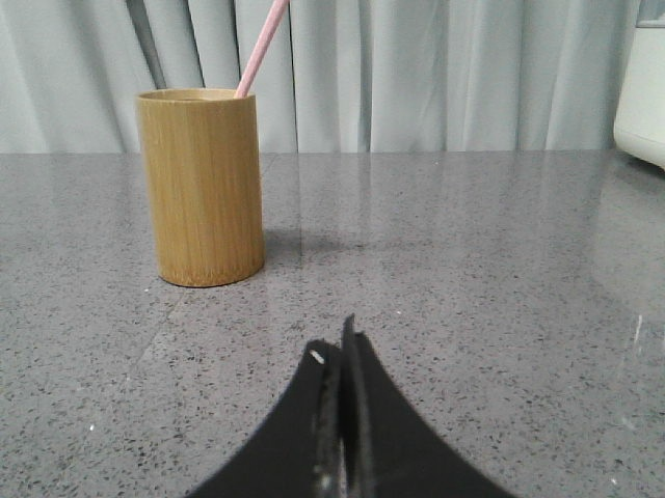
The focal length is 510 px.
Is the holder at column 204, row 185 left or right of the gripper, and by how much in cm? No need to be exact.

9 centimetres to the left

Before approaching the chopstick, how far must I move horizontally and vertically to be lined up in cm? No need to be exact.

5 centimetres to the left / 7 centimetres up

Along the gripper's forward direction, how far do the fingertips have left to the holder in cm? No need to be exact.

23 centimetres

